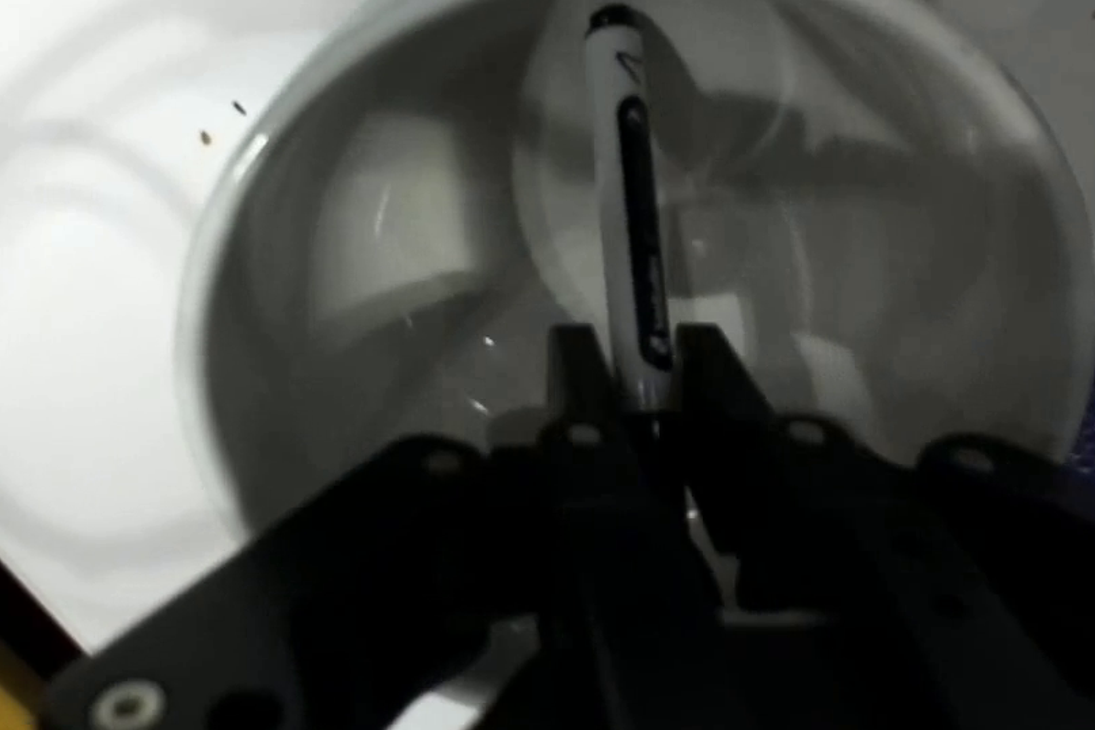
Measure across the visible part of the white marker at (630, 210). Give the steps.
Real size ≈ 7.1 cm
Endpoints: (614, 5), (646, 414)
Apparent size = √((646 − 614)² + (414 − 5)²) = 410 px
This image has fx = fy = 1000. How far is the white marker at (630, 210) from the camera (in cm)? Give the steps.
Depth = focal length × real size / apparent size = 1000 × 7.1 / 410 = 17.3 cm
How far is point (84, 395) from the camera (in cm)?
24.5
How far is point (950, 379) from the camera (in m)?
0.161
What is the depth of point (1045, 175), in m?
0.118
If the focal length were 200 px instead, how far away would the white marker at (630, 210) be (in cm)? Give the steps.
Depth = focal length × real size / apparent size = 200 × 7.1 / 410 = 3.5 cm
